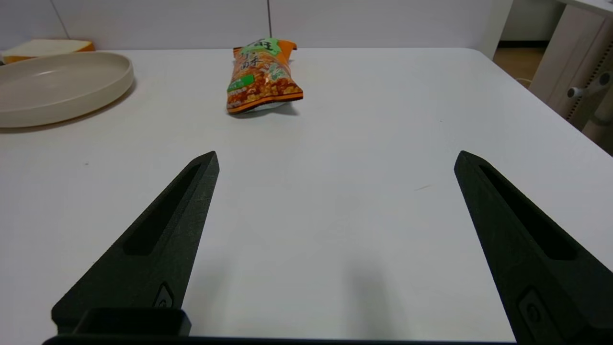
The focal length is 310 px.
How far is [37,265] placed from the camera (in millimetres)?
226

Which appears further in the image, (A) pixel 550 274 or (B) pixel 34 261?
(B) pixel 34 261

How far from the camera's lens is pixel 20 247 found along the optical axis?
0.239m

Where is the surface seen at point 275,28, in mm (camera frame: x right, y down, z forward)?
(-64, -282, 593)

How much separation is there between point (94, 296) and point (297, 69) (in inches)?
19.72

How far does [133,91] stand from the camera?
1.508 feet

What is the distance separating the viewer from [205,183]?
0.382ft

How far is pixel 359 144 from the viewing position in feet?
1.123

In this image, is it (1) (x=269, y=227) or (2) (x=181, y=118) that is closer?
(1) (x=269, y=227)

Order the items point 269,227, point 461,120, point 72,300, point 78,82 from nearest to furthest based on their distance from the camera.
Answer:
point 72,300
point 269,227
point 461,120
point 78,82

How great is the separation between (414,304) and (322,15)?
1.753 feet

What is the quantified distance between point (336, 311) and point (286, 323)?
0.032m

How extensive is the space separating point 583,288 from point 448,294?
5.66 inches

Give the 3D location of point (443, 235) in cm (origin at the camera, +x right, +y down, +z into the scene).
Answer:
(10.4, 4.6, 24.1)

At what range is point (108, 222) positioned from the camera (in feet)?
0.847

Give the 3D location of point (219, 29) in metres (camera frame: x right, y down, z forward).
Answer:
(-0.172, -0.281, 0.594)

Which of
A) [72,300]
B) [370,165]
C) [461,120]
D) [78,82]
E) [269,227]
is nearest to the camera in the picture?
[72,300]

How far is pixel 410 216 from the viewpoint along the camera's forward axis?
0.258 m

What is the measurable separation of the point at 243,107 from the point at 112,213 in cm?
18.7

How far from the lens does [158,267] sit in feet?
0.258

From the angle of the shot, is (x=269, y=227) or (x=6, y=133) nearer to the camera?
(x=269, y=227)

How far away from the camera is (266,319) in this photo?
0.631 feet

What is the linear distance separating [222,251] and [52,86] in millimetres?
438
